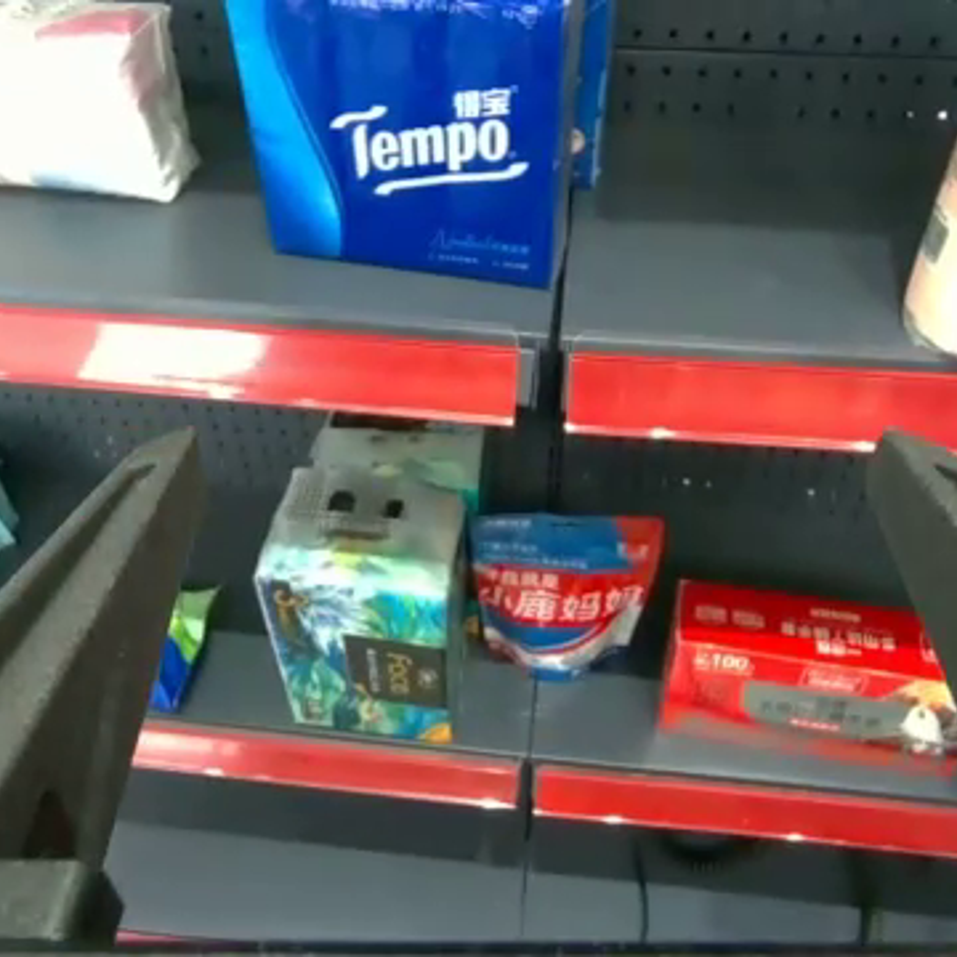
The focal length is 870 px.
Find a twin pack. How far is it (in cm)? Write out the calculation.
Position in the image: (782, 660)
Edge pixels: (814, 729), (827, 602)
Size in pixels = √((827 - 814)² + (729 - 602)²) = 128 px
True size ≈ 9.9 cm
Depth = focal length × true size / size in pixels = 870 × 9.9 / 128 = 67.3 cm
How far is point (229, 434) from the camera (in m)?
0.863
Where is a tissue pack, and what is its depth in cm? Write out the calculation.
Position in the image: (405, 91)
Edge pixels: (253, 143), (570, 143)
Size in pixels = 570 - 253 = 317 px
True size ≈ 16.2 cm
Depth = focal length × true size / size in pixels = 870 × 16.2 / 317 = 44.5 cm
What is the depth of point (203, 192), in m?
0.545
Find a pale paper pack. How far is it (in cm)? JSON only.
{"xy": [9, 94], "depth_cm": 50.4}
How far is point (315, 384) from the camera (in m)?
0.445
